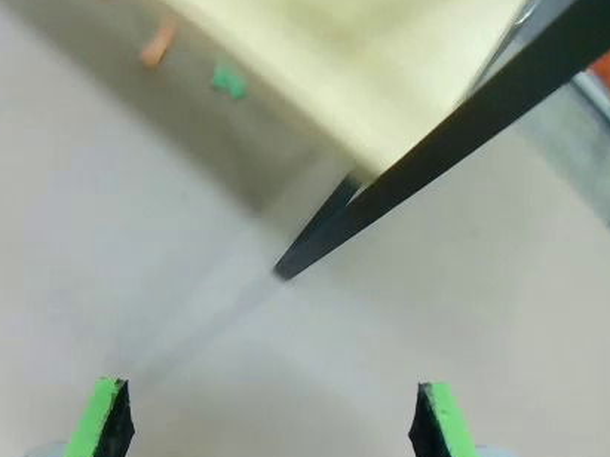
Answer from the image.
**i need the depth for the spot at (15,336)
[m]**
Around 0.272m.

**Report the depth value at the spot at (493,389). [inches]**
Around 13.5in.

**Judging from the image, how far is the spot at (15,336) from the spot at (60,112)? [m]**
Around 0.141m.

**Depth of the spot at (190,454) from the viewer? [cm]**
Around 28.5cm.

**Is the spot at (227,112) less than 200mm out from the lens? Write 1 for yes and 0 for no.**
0

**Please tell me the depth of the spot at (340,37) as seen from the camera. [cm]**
Around 17.6cm.

